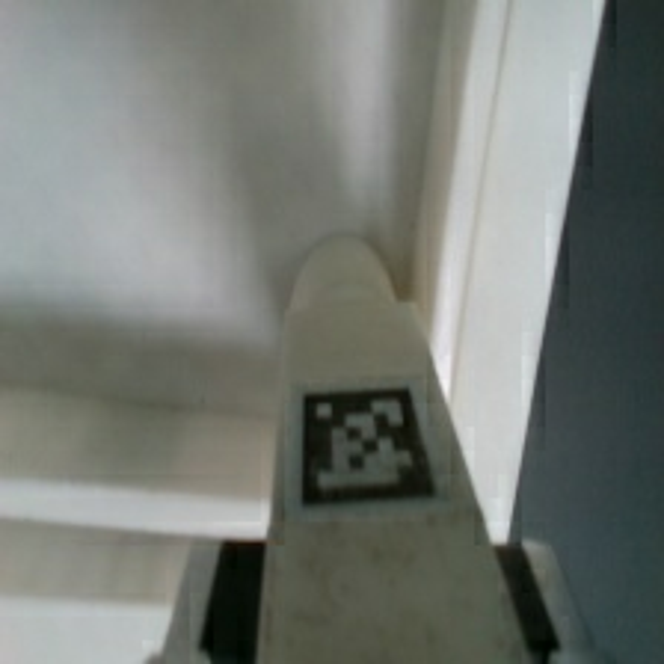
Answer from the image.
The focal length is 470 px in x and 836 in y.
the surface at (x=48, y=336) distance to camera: 12.9 cm
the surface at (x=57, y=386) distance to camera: 13.2 cm
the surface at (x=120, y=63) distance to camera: 11.8 cm
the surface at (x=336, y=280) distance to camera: 11.0 cm
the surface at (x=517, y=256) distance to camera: 11.0 cm
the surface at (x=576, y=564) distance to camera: 16.9 cm
